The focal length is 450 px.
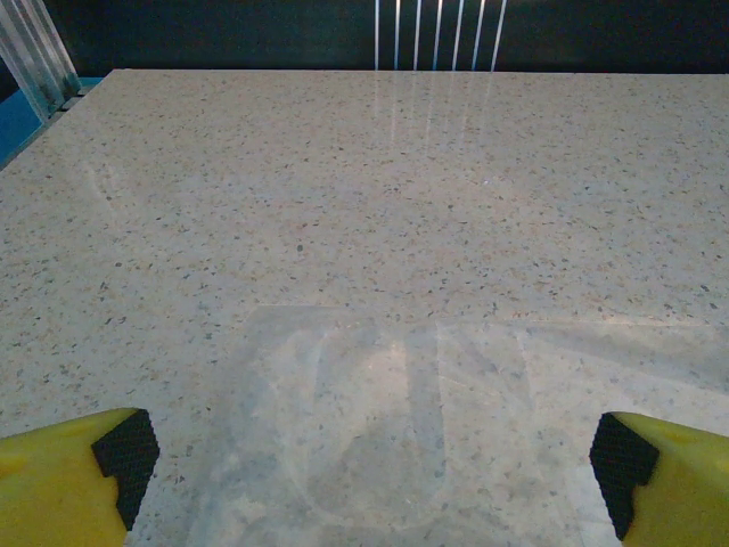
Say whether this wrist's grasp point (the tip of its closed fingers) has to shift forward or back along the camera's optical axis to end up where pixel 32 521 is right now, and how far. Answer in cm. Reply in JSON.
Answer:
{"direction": "back", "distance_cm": 3.0}

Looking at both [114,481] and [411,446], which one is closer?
[114,481]

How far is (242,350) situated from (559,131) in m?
0.281

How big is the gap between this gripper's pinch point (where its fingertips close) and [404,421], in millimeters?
88

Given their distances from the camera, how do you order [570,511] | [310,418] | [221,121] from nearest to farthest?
[570,511] < [310,418] < [221,121]

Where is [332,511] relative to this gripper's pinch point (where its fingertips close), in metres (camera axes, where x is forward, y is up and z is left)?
(0.061, -0.049, 0.013)

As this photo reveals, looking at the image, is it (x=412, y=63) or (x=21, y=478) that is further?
(x=412, y=63)

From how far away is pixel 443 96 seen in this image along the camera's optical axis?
37.5cm

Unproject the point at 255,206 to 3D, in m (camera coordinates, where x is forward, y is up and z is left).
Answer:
(0.274, 0.041, 0.067)

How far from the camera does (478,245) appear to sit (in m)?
0.246

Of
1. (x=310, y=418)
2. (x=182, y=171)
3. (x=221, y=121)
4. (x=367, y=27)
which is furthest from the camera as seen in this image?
(x=367, y=27)

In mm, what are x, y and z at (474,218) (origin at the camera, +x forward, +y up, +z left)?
(263, 32, -65)

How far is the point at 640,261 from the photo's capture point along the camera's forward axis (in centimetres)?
23.6

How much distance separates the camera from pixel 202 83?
39.9cm

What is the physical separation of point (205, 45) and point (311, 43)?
10.2 centimetres

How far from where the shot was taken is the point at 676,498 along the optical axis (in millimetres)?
69

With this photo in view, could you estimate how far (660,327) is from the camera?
206 millimetres

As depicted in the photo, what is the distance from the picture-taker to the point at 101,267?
23.9 cm

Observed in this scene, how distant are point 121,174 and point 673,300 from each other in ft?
1.114

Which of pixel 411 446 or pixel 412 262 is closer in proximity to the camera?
pixel 411 446

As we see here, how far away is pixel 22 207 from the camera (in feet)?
0.905

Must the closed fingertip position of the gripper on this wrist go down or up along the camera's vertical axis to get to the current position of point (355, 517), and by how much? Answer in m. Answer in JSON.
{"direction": "down", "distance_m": 0.050}

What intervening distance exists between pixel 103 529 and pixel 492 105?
370 mm

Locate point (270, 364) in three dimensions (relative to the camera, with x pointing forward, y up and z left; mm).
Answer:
(195, -40, 41)

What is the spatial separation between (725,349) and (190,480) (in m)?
0.233

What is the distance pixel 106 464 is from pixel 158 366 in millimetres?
124

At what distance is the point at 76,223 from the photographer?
0.868ft
